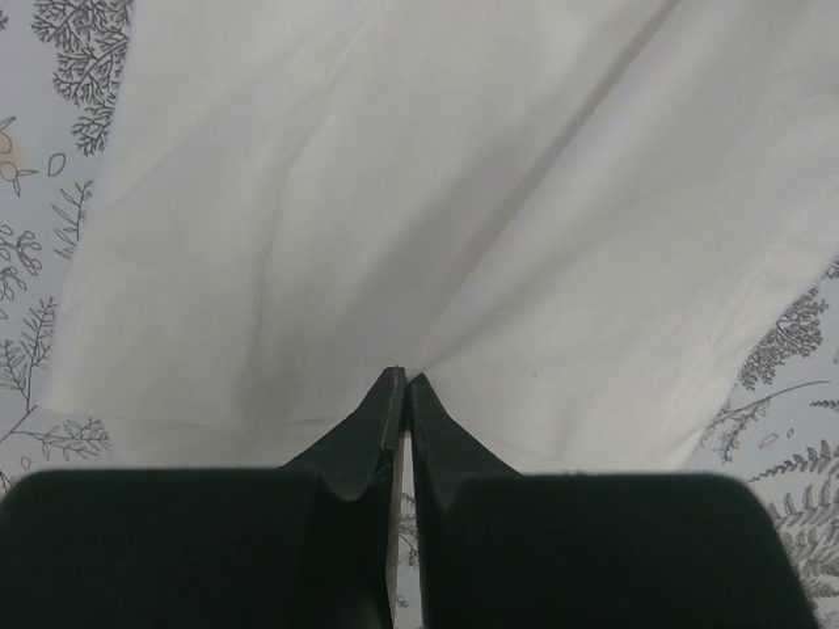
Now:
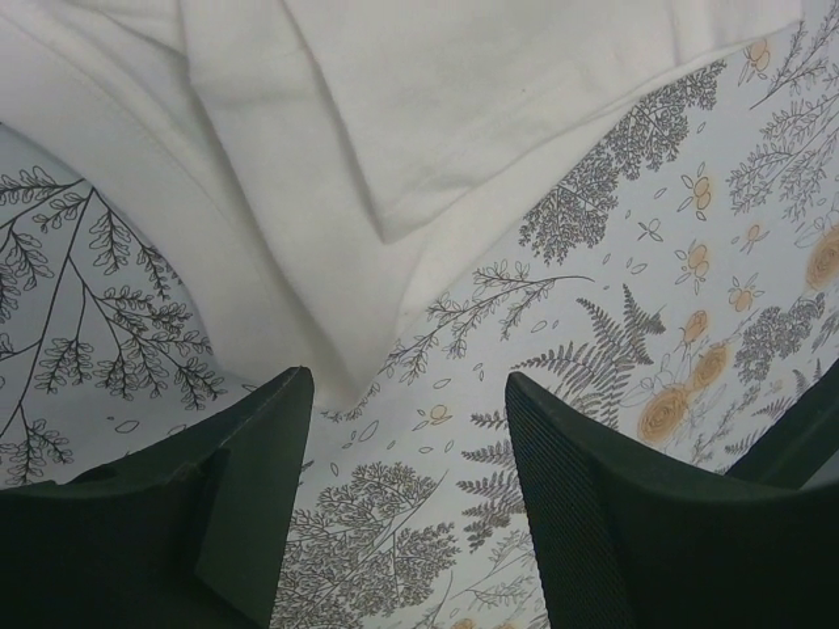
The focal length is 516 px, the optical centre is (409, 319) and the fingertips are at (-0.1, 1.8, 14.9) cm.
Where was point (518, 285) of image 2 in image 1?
[724, 415]
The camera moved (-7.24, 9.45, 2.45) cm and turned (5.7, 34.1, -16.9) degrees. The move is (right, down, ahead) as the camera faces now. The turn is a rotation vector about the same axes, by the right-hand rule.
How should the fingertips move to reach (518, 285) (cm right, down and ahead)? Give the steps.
Same point in image 1: (724, 415)
Lens distortion: small
With the camera's turn undone = (724, 415) rotated by (-5.7, -34.1, 16.9) degrees = (349, 489)
Disparity in y = 489 - 285 = 204 px
Pixels from centre = 489 - 319 = 170 px
Depth = (focal length × move down - pixels from centre × move ahead) / disparity = (516 × 9.45 - 170 × 2.45) / 204 = (4876.2 - 416.5) / 204 = 4459.7 / 204 = 21.9 cm
Right of the camera = (x - centre x) × depth / focal length = (518 - 409) × 21.9 / 516 = 4.6 cm
Down from the camera = (y - centre y) × depth / focal length = (285 - 319) × 21.9 / 516 = -1.4 cm
Offset = (right, down, depth) - fingertips = (4.6, -1.4, 21.9) - (-0.1, 1.8, 14.9) = (4.7, -3.2, 7.0) cm
Between the fingers? no
